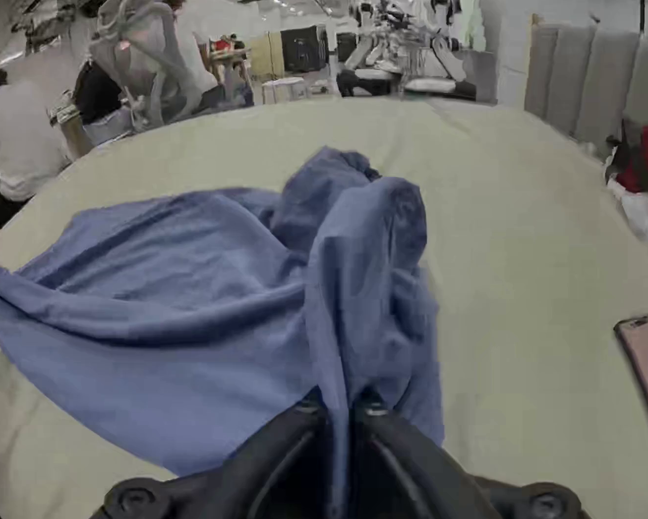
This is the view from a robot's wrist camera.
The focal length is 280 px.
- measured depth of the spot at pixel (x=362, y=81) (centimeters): 293.0
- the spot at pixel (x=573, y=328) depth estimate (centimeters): 16.3
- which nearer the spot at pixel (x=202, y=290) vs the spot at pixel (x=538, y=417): spot at pixel (x=538, y=417)
